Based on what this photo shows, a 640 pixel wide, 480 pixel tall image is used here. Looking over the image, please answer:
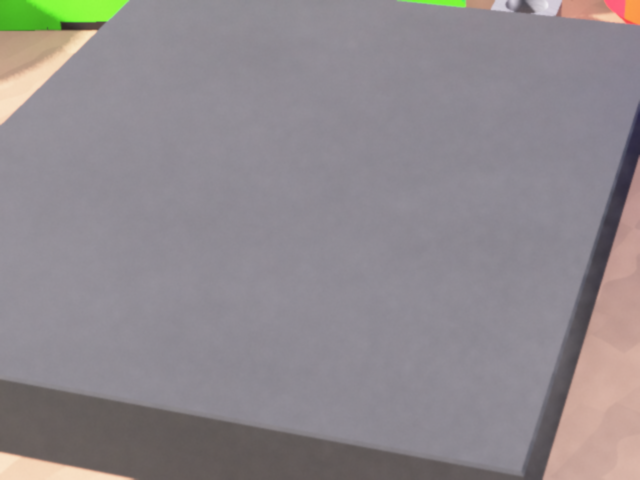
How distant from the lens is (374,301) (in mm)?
413

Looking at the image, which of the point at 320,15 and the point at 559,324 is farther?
the point at 320,15

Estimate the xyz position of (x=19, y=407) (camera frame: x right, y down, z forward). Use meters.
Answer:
(-0.078, 0.043, 0.394)

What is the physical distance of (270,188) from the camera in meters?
0.465

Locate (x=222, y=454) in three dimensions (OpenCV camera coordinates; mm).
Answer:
(-24, 53, 380)

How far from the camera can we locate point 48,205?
46.1 cm

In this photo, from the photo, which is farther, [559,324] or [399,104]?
[399,104]

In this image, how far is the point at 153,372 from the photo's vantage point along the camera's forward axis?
38.9 centimetres

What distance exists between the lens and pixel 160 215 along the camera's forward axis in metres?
0.454

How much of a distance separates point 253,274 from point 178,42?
0.511ft

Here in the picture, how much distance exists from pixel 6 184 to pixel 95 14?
170 mm

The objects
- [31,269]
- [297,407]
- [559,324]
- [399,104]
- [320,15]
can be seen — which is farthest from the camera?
[320,15]

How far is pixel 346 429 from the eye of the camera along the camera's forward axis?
368mm

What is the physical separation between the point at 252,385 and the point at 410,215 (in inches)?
3.54

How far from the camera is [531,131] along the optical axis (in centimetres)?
48.9

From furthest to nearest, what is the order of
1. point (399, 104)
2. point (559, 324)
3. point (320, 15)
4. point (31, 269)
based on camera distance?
point (320, 15) > point (399, 104) > point (31, 269) > point (559, 324)

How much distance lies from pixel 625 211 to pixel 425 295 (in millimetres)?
112

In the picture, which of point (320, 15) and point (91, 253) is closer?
point (91, 253)

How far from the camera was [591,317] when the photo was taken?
0.449m

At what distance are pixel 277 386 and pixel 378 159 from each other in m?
0.117

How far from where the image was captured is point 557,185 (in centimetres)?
46.1

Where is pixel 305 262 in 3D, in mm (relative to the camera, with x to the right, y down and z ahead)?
(-4, 6, 430)

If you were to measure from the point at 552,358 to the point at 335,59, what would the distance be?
0.605ft
